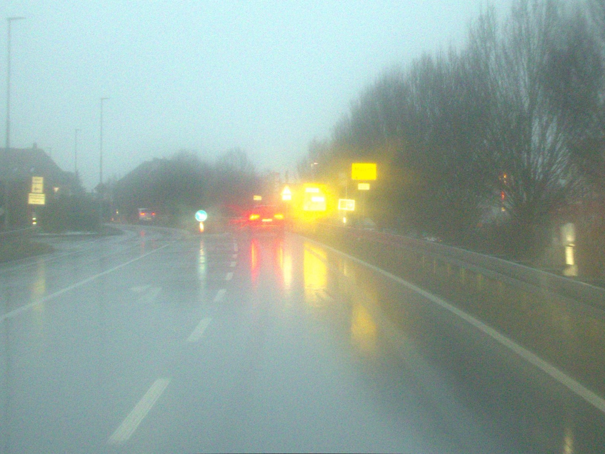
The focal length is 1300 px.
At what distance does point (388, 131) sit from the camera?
158 ft

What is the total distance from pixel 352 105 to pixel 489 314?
3137 cm

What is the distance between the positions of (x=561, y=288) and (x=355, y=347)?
115 feet

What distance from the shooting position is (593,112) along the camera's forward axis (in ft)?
73.7

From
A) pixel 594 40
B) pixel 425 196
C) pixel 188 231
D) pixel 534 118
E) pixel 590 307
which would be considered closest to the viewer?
pixel 590 307

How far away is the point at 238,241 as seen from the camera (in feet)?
229

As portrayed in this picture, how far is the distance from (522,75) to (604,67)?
10.6 meters

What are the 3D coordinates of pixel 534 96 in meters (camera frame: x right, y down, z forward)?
(5.98, -3.33, 33.38)

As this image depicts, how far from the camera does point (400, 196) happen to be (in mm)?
48299

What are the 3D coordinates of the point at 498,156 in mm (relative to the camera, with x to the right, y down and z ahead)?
(5090, -1805, 33634)

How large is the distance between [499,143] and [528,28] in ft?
10.3

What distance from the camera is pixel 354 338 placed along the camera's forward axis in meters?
48.5

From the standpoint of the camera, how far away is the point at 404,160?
48.3 metres

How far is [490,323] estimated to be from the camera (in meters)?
16.5

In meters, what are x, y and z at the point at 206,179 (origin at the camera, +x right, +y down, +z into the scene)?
(-5.14, -2.50, 69.55)

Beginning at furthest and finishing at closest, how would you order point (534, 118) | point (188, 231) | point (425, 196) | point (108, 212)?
point (108, 212)
point (188, 231)
point (425, 196)
point (534, 118)

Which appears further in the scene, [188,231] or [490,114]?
[188,231]

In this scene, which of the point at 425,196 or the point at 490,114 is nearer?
the point at 490,114

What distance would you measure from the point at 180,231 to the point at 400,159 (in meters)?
23.6

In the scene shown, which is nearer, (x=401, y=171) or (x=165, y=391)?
(x=165, y=391)

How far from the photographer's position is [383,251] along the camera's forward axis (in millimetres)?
48558

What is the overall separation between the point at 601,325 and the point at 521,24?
19367 millimetres

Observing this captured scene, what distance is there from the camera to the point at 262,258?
2594 inches
